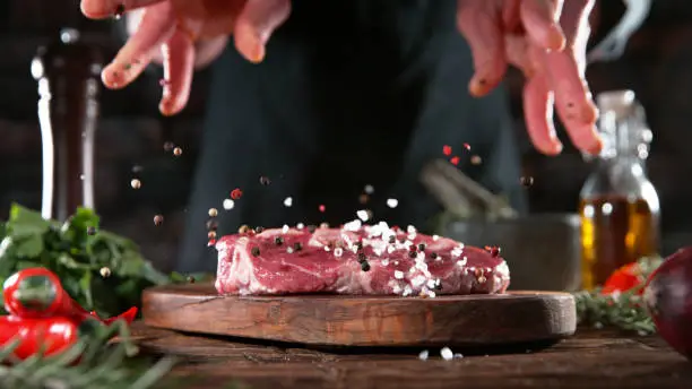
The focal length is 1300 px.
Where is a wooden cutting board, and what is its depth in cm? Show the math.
Location: (363, 318)
Edge pixels: (143, 311), (573, 321)
Size in the image = √((573 − 143)² + (321 − 311)²) = 430 px
True size ≈ 25.7 cm
Depth = focal length × true size / size in the image = 1300 × 25.7 / 430 = 77.7 cm
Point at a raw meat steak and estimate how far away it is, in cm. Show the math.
Location: (354, 264)
Edge pixels: (218, 259), (508, 268)
Size in the image = √((508 − 218)² + (268 − 259)²) = 290 px
True size ≈ 18.4 cm
Depth = focal length × true size / size in the image = 1300 × 18.4 / 290 = 82.5 cm
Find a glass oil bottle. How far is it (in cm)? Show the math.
Location: (617, 192)
Edge pixels: (599, 285), (626, 91)
Size in the image = √((626 − 599)² + (285 − 91)²) = 196 px
True size ≈ 17.2 cm
Depth = focal length × true size / size in the image = 1300 × 17.2 / 196 = 114.1 cm
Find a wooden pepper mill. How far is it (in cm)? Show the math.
Location: (68, 121)
Edge pixels: (66, 218), (68, 28)
Size in the image = √((68 − 66)² + (218 − 28)²) = 190 px
True size ≈ 15.0 cm
Depth = focal length × true size / size in the image = 1300 × 15.0 / 190 = 102.6 cm
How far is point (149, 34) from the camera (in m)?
0.937
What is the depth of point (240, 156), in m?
1.443
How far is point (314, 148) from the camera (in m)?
1.408
